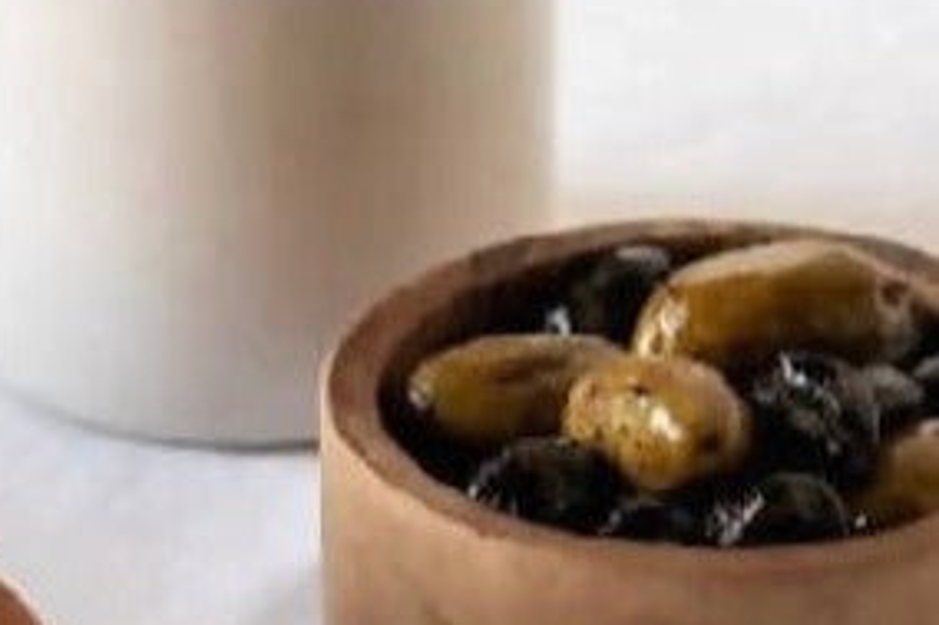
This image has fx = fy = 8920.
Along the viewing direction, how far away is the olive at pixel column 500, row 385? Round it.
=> I'd say 108 centimetres.
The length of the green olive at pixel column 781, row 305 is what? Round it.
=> I'd say 3 centimetres.
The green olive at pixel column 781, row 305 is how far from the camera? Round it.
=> Around 109 centimetres.
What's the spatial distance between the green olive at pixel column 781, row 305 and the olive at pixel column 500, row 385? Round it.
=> approx 4 centimetres
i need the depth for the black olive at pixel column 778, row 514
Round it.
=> Depth: 106 centimetres.
